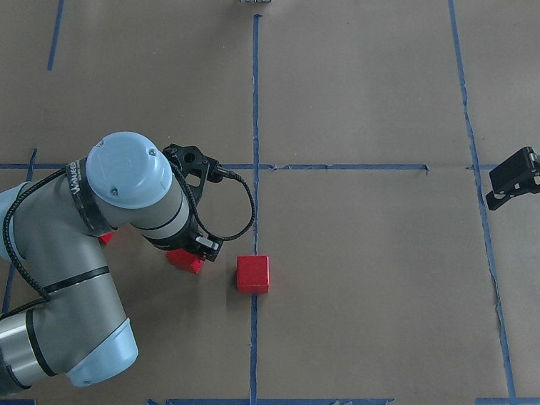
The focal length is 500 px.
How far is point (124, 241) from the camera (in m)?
0.848
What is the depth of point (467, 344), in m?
0.791
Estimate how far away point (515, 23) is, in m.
1.023
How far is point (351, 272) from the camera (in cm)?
83.0
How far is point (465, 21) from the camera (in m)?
1.019
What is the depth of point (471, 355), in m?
0.785
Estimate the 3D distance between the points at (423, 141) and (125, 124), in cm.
55.3
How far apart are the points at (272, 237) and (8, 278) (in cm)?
44.1
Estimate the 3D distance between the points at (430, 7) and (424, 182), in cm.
40.2
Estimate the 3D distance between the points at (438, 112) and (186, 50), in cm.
50.2
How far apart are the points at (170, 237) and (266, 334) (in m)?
0.254
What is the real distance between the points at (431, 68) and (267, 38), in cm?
33.0
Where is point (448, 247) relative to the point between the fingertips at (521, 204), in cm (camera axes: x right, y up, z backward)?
-1.3, -6.2, -21.9
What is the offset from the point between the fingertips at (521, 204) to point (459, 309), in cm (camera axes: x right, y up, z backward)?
-0.9, -16.3, -18.2
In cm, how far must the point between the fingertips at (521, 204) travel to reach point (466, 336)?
26.1
